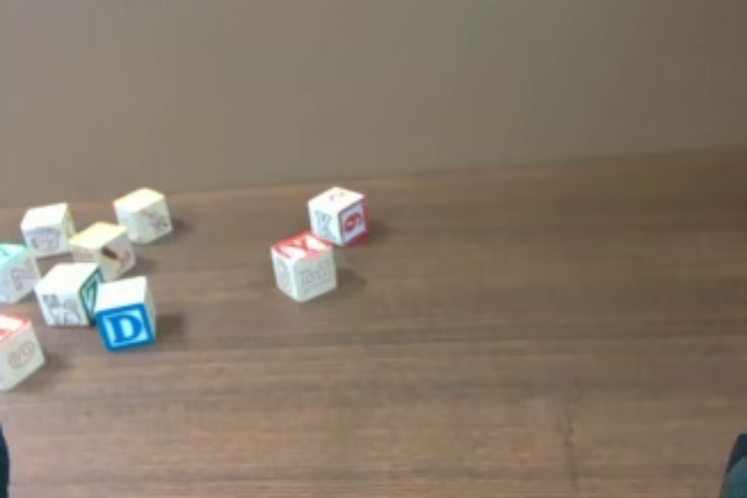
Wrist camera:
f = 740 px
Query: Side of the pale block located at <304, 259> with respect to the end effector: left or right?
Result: left
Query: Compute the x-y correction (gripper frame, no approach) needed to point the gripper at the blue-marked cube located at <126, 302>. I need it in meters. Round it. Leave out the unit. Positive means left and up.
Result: [0.14, -0.17]
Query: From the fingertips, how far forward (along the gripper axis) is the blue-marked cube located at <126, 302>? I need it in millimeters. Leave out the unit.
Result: 299
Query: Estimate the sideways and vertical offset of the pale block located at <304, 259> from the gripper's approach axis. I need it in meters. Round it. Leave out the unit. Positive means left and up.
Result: [0.04, -0.16]
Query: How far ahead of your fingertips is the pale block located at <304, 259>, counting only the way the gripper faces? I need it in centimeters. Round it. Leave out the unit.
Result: 33
